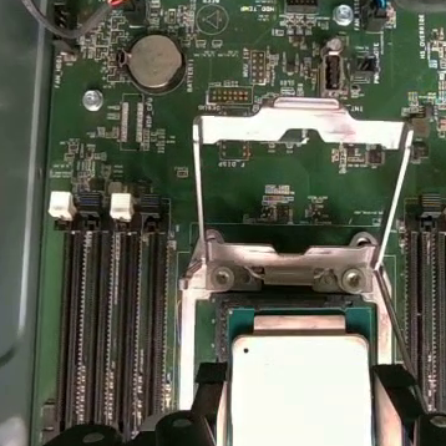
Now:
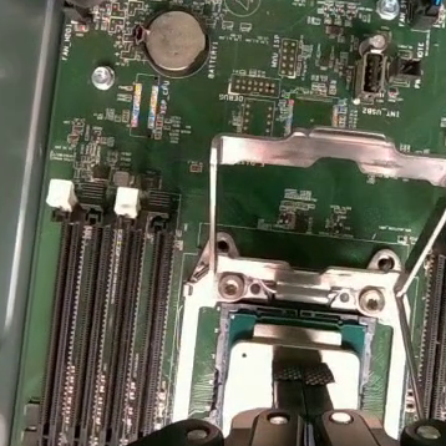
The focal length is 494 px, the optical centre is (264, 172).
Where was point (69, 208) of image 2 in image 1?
[69, 217]
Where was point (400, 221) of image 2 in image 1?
[373, 204]
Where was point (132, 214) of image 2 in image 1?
[127, 218]
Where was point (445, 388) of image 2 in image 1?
[431, 356]
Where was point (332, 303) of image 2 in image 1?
[317, 284]
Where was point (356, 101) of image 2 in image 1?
hidden
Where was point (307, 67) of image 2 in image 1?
[275, 74]
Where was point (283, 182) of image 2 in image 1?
[263, 179]
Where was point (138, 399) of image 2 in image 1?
[146, 392]
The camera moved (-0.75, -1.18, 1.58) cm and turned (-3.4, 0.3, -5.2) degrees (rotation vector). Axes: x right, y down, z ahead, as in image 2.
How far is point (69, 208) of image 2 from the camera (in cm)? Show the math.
Same point in image 1: (69, 217)
Lens distortion: small
Without the rotation = (69, 217) rotated by (3.4, -0.3, 5.2) degrees = (65, 170)
Parallax in y = 170 − 208 = -38 px
Pixels from centre = 170 − 172 = -2 px
Depth = (focal length × move down − pixels from centre × move ahead) ÷ parallax = (494 × (-1.18) − (-2) × 1.58) ÷ (-38) = (-582.92 − (-3.16)) ÷ (-38) = -579.76 ÷ (-38) = 15.3 cm
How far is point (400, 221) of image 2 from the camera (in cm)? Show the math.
Same point in image 1: (373, 204)
Lens distortion: small
Without the rotation = (373, 204) rotated by (3.4, -0.3, 5.2) degrees = (368, 184)
Parallax in y = 184 − 221 = -37 px
Pixels from centre = 184 − 172 = 12 px
Depth = (focal length × move down − pixels from centre × move ahead) ÷ parallax = (494 × (-1.18) − 12 × 1.58) ÷ (-37) = (-582.92 − 18.96) ÷ (-37) = -601.88 ÷ (-37) = 16.3 cm
